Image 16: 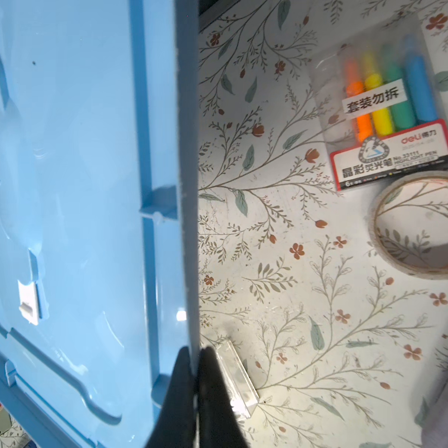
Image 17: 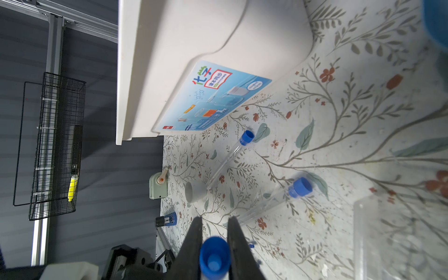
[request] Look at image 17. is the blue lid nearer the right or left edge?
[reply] Right
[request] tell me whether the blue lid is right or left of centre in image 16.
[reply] Left
